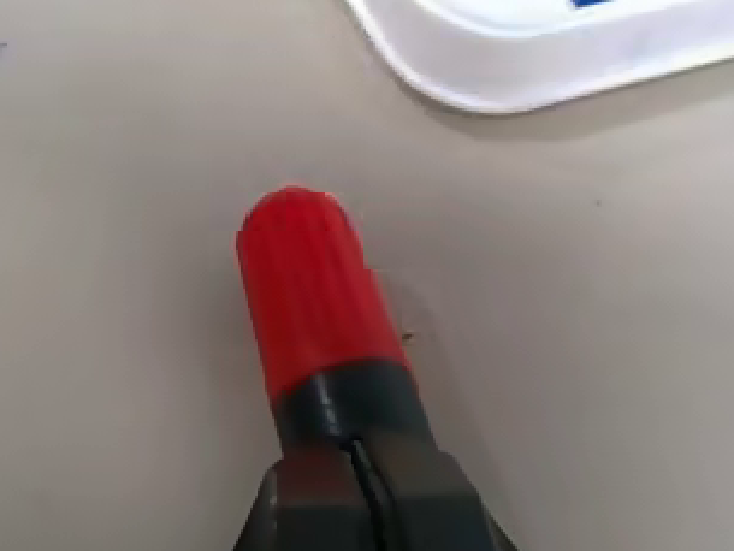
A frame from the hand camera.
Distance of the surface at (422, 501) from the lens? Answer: roughly 7.1 cm
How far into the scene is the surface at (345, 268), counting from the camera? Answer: roughly 10.9 cm
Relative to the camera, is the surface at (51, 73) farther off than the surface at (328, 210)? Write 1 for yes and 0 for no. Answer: 1
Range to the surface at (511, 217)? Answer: roughly 13.4 cm
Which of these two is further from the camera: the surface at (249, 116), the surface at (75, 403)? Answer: the surface at (249, 116)
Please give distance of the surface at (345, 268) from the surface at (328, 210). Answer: roughly 1.3 cm
